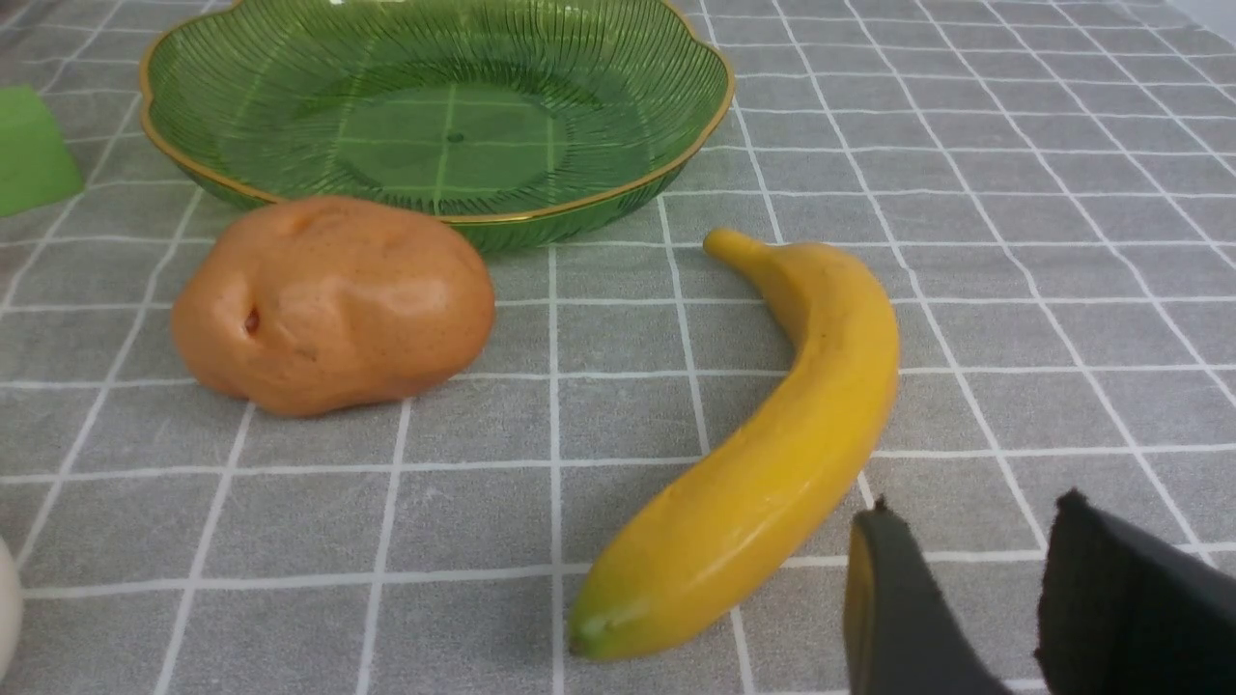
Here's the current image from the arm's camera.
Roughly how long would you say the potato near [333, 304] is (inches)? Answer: Roughly 3.7 inches
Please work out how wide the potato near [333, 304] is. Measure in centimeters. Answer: Roughly 6.5 centimeters
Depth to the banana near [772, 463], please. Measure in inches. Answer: Roughly 8.9 inches
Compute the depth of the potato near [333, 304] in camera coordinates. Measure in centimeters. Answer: Roughly 24.6 centimeters
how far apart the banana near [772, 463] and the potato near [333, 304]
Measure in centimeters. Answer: Roughly 12.9 centimeters
